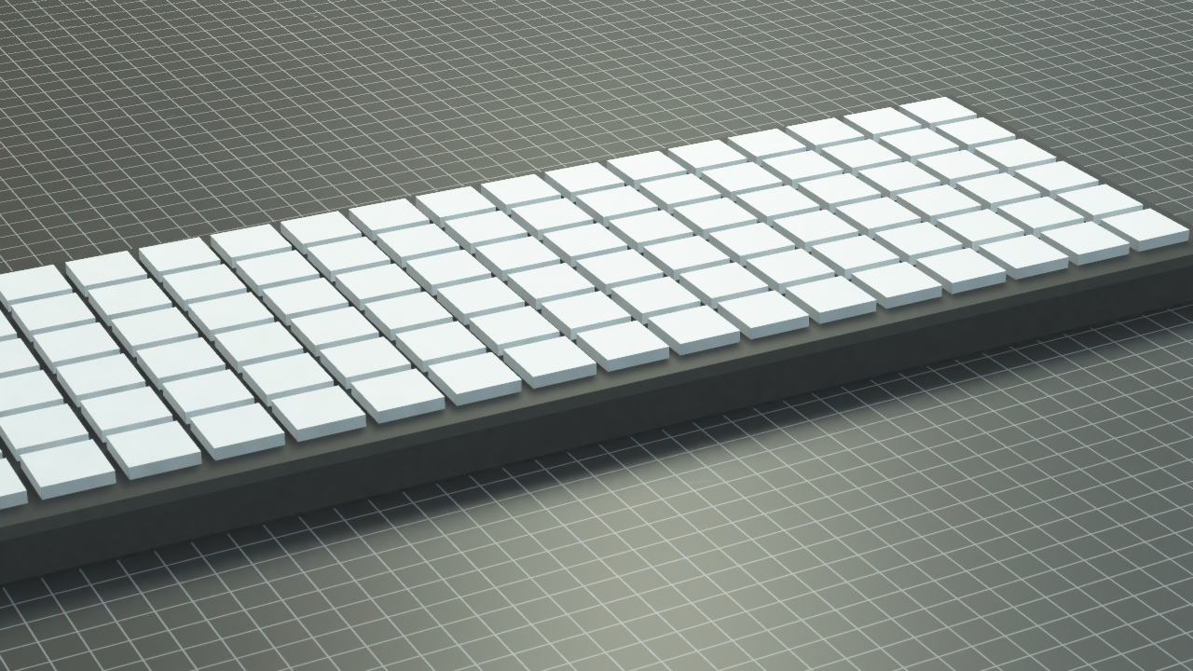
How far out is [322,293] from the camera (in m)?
0.622

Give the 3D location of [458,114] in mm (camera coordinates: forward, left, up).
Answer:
(782, 42, 68)

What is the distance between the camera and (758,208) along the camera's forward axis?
2.198 ft

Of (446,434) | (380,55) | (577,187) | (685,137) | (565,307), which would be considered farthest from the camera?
(380,55)

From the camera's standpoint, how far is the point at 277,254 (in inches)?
25.30

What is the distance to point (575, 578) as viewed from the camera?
533 mm

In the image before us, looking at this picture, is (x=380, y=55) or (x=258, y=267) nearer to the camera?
(x=258, y=267)

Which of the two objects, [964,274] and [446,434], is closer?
[446,434]

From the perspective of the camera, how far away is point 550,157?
2.457 ft

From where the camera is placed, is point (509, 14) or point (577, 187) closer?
point (577, 187)

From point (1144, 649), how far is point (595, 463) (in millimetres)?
134

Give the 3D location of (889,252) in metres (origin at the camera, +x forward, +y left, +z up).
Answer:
(0.644, -0.074, 0.021)

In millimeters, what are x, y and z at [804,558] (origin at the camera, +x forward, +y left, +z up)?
(540, -44, -47)

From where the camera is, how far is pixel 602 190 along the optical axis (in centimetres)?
68.5

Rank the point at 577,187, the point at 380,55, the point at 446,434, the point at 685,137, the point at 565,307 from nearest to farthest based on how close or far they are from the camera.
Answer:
1. the point at 446,434
2. the point at 565,307
3. the point at 577,187
4. the point at 685,137
5. the point at 380,55

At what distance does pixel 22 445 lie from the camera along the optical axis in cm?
55.0

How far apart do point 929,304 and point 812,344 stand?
3.7 cm

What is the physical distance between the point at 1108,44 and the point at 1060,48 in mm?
17

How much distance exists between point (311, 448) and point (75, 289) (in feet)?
0.351

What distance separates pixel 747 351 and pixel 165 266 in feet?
0.488

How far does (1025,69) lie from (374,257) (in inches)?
10.64

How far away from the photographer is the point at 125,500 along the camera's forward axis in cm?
53.5

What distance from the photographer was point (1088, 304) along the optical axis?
2.092 feet
